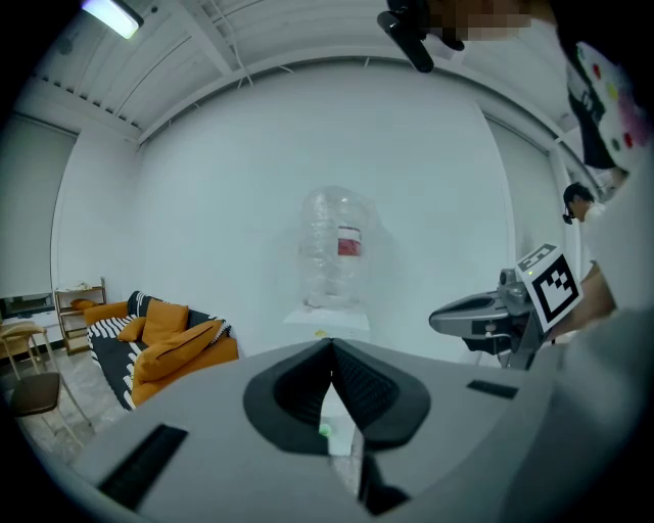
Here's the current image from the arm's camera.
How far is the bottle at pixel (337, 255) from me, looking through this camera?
513 millimeters

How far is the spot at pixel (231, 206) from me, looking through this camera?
844 millimeters

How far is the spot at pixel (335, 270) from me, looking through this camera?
524 millimeters

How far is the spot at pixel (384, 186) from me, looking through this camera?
730 millimeters

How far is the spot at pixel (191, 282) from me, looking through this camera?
890 millimeters

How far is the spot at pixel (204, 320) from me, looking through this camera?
829 millimeters

